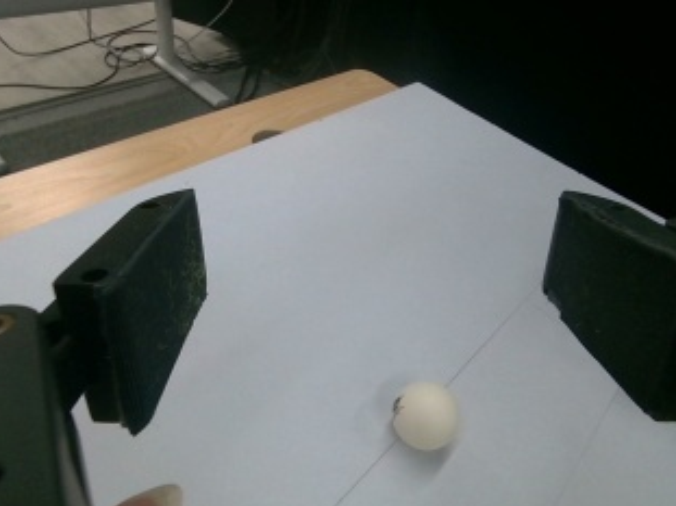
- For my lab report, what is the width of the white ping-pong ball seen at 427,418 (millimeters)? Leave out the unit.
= 36
